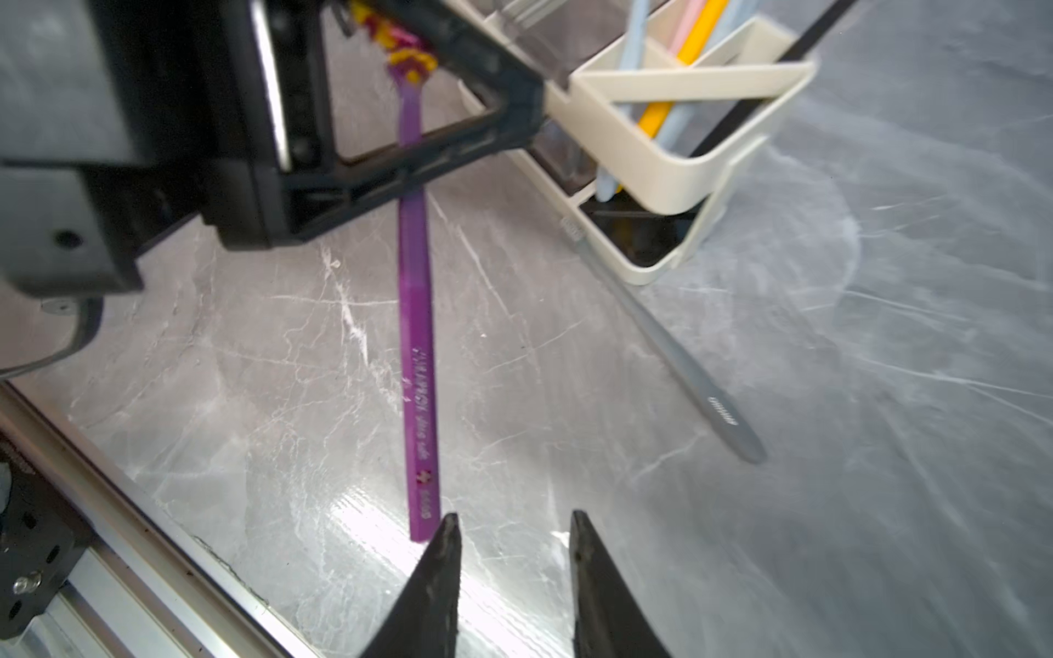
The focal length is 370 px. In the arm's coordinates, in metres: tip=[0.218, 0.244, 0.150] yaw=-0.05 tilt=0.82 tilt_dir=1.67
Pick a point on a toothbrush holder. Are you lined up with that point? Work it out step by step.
Toothbrush holder: pixel (684, 165)
Going straight down, the gripper lands at: (553, 492)
Gap right in the image ~ 0.064 m
Gap up in the image ~ 0.121 m
Image right, in the arm's axes = (cos(yaw), sin(yaw)) = (cos(-0.05), sin(-0.05)) = (0.999, -0.050)
Image up, in the arm's axes = (-sin(yaw), cos(yaw)) = (0.050, 0.999)
Move = gap right * image right + gap up * image up = 0.064 * (0.999, -0.050) + 0.121 * (0.050, 0.999) = (0.070, 0.118) m
Goal = tip + move = (0.218, 0.244) + (0.070, 0.118) = (0.288, 0.362) m
Length of the move = sqrt(0.070**2 + 0.118**2) = 0.137 m
Lined up (within 0.02 m)? 0.137 >= 0.02, so no
